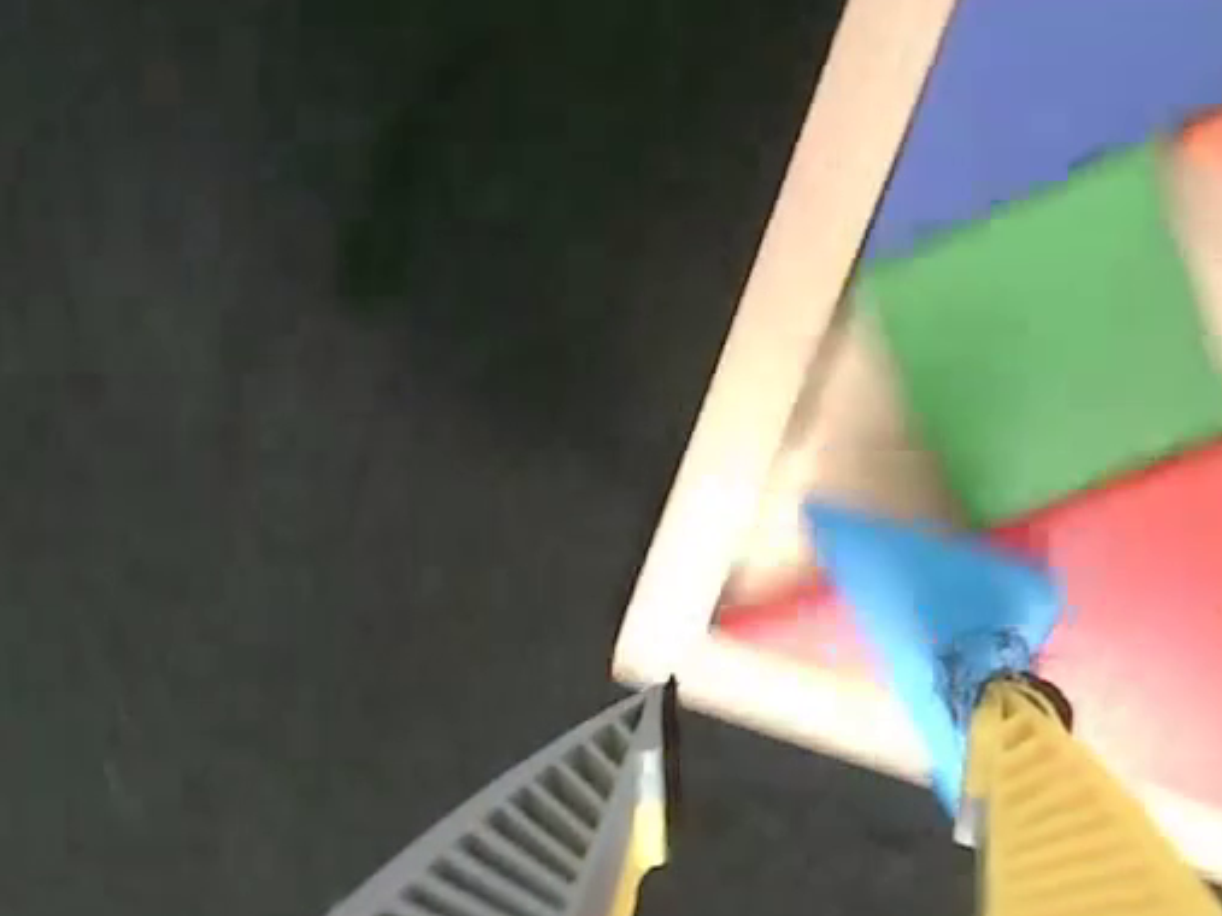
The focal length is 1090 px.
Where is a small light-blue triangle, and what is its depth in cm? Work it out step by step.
Pixel: (917, 594)
Edges: (876, 662), (1052, 572)
Size in the image = √((1052 - 876)² + (662 - 572)²) = 198 px
Actual size ≈ 2.5 cm
Distance = focal length × actual size / size in the image = 1090 × 2.5 / 198 = 13.8 cm
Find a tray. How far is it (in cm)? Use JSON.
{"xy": [760, 398], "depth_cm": 12.9}
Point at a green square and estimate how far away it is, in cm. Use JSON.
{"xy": [1049, 338], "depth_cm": 12.6}
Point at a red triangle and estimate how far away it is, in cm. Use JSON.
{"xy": [1167, 625], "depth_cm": 14.0}
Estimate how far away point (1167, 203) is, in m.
0.120
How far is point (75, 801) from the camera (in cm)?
16.0
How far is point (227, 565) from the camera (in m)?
0.145
